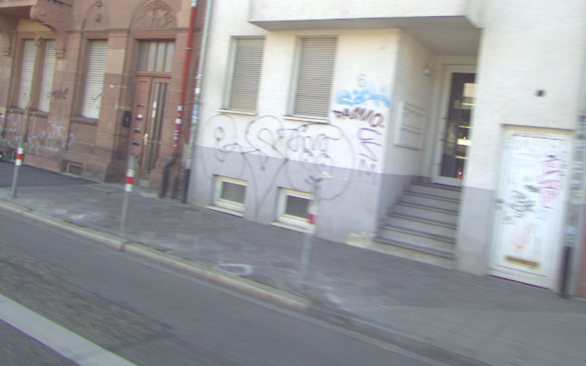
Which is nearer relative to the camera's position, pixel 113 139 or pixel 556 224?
pixel 556 224

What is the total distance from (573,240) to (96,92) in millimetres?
11187

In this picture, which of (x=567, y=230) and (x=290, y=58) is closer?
(x=567, y=230)

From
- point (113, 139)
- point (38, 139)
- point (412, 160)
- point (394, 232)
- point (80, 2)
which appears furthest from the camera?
point (38, 139)

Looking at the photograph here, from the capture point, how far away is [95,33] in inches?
484

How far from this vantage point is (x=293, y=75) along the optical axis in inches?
348

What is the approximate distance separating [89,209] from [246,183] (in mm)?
2717

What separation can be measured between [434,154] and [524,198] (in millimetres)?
2681

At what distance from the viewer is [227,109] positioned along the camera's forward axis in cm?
988

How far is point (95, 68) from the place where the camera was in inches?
502

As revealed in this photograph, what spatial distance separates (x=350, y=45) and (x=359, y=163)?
6.33 ft

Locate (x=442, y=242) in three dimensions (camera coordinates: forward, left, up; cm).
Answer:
(729, -227, -87)

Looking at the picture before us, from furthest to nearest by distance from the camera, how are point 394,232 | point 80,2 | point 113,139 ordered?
1. point 80,2
2. point 113,139
3. point 394,232

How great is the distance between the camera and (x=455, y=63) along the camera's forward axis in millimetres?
8769

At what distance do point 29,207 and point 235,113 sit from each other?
372 centimetres

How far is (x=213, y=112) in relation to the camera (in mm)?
9947

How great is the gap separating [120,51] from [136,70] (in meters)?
0.54

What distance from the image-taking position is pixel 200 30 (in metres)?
10.2

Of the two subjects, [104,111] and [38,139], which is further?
[38,139]

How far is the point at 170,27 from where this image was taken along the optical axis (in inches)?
425

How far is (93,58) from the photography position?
42.1 feet

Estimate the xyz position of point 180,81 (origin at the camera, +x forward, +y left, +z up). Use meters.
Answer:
(10.55, 2.35, 2.08)

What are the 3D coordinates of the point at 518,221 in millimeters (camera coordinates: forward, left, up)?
(6626, -3155, -522)
